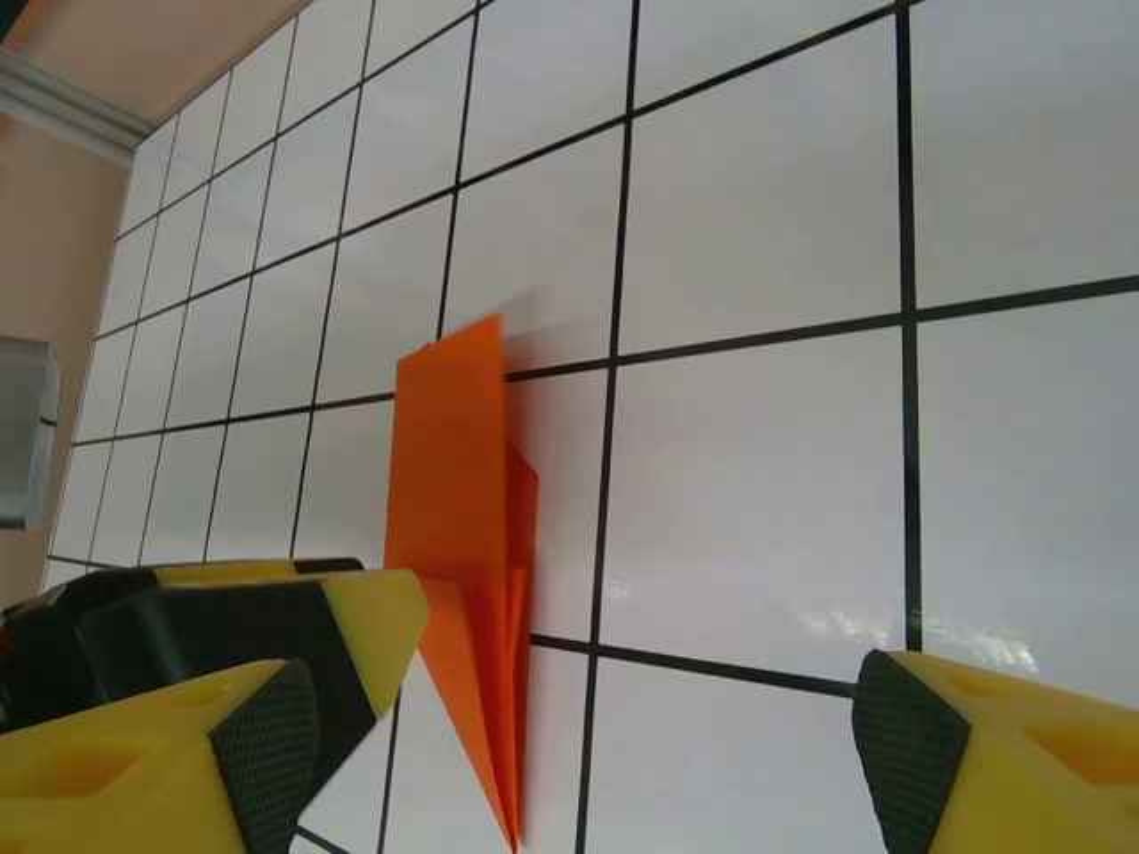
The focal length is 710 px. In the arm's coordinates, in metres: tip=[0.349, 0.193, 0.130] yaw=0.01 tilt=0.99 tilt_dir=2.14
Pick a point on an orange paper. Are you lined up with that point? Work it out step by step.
Orange paper: pixel (465, 490)
Spot straight below the gripper: (871, 677)
Gap right in the image ≈ -0.137 m
Gap up in the image ≈ 0.069 m
Image right, in the arm's axes = (cos(yaw), sin(yaw)) = (cos(0.01), sin(0.01)) = (1.000, 0.010)
Image up, in the arm's axes = (-sin(yaw), cos(yaw)) = (-0.010, 1.000)
Move = gap right × image right + gap up × image up = -0.137 × (1.000, 0.010) + 0.069 × (-0.010, 1.000) = (-0.138, 0.068) m
New position = tip + move = (0.349, 0.193) + (-0.138, 0.068) = (0.211, 0.261) m
Distance to move = √((-0.138)² + 0.068²) = 0.154 m
Lined up (within 0.02 m)? 0.154 ≥ 0.02, so no
